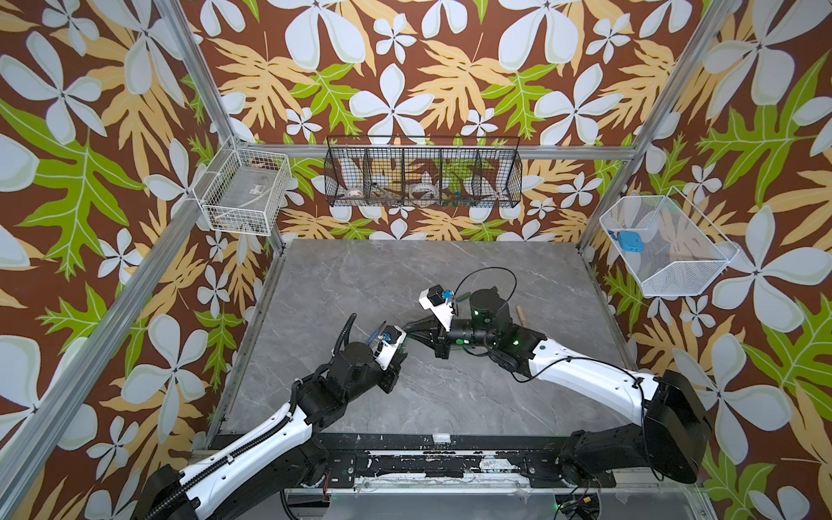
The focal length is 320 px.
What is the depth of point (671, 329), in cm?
82.9
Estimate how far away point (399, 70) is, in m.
0.793
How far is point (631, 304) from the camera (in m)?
0.988
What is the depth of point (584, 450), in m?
0.613
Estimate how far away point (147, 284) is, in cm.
61.4
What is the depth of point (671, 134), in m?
0.841
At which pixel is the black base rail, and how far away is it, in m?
(407, 461), 0.770 m
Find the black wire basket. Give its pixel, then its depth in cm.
(381, 170), 101.5 cm
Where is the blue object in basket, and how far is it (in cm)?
(630, 241), 87.4 cm
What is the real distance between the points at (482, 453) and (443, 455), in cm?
9.7
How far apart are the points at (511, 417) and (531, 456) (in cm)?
9.9
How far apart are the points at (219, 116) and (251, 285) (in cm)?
51.4
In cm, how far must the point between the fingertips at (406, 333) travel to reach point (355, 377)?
16.3
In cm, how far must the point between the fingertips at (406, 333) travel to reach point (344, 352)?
16.9
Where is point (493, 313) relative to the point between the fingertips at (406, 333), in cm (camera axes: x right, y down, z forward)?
16.2, -6.1, -13.9
